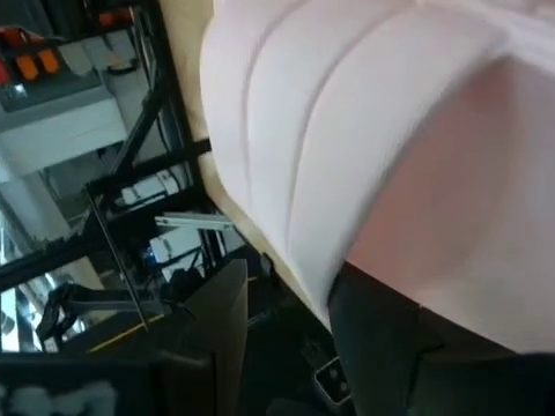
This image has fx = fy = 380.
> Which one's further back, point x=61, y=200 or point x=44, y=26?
point x=61, y=200
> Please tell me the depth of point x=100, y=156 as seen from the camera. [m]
4.72
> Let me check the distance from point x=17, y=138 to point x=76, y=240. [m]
4.59
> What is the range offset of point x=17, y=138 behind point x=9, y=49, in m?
2.08
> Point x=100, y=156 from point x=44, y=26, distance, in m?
4.74
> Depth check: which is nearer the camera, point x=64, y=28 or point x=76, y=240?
point x=64, y=28
